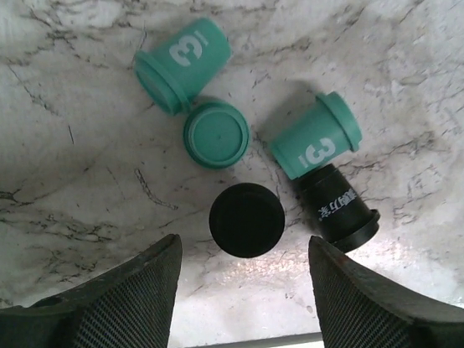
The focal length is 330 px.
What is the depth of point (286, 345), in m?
0.212
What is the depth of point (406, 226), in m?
0.206
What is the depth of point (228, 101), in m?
0.184
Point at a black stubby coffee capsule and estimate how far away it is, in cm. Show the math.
Pixel: (347, 224)
Opposite edges: (320, 167), (361, 245)
Size in pixels = √((361 − 320)² + (245 − 167)²) = 88 px
Real size ≈ 4.5 cm
Distance from the camera = focal length × real size ÷ size in pixels = 330 × 4.5 ÷ 88 = 16.9 cm
